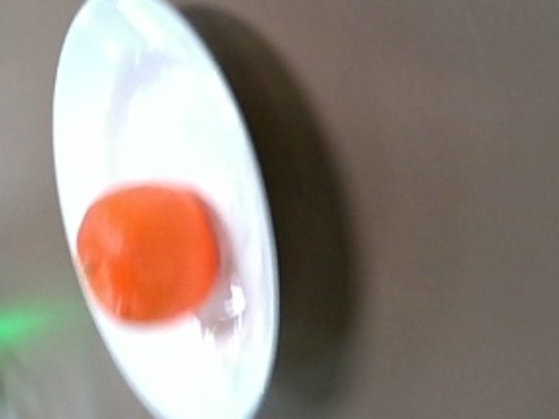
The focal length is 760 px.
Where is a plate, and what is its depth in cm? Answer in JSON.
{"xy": [148, 111], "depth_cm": 40.8}
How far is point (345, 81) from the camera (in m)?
0.290
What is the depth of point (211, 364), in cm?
38.6
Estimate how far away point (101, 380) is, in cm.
58.8
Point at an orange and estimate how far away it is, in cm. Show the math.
Position in the image: (148, 246)
Edges: (78, 263), (217, 243)
Span in pixels = √((217 − 78)² + (263 − 243)²) = 140 px
Physical span ≈ 6.9 cm
Depth = focal length × physical span ÷ span in pixels = 760 × 6.9 ÷ 140 = 37.5 cm
